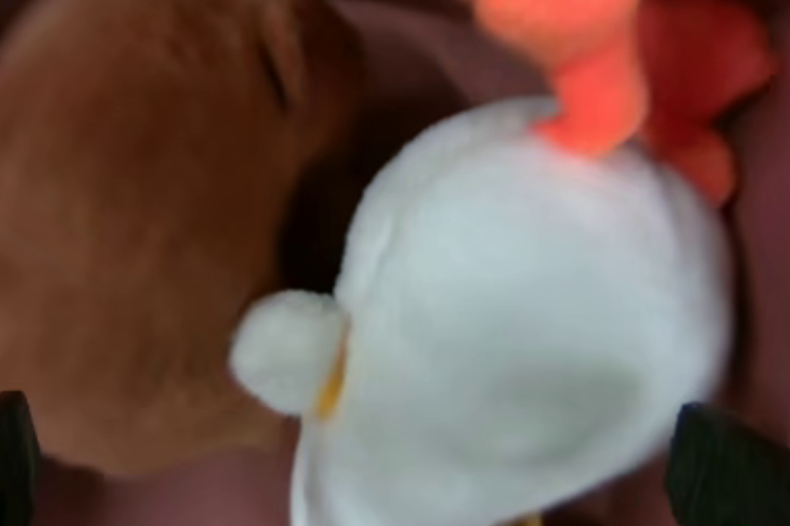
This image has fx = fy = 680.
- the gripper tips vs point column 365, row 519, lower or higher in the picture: higher
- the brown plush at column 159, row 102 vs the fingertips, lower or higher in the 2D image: higher
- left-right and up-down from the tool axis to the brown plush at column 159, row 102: 0.034 meters left, 0.036 meters up
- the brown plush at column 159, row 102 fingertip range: 0.061 meters
